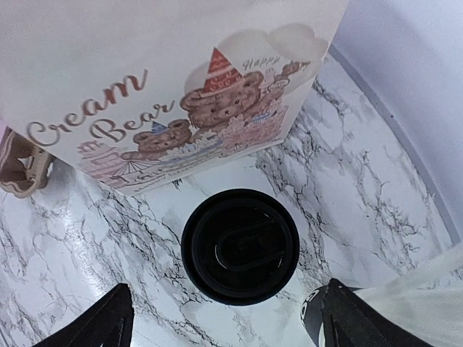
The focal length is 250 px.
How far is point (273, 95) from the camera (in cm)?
18.7
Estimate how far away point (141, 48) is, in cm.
10.1
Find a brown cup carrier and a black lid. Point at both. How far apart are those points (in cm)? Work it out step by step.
Brown cup carrier: at (24, 163), depth ~ 29.8 cm
Black lid: at (240, 240), depth ~ 17.0 cm
Difference in the image plane ~ 32.5 cm
Depth difference = 29.8 - 17.0 = 12.8 cm
Straight-line distance = sqrt(difference in the image plane**2 + depth difference**2) = sqrt(32.5**2 + 12.8**2) = 34.9 cm
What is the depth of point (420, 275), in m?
0.116
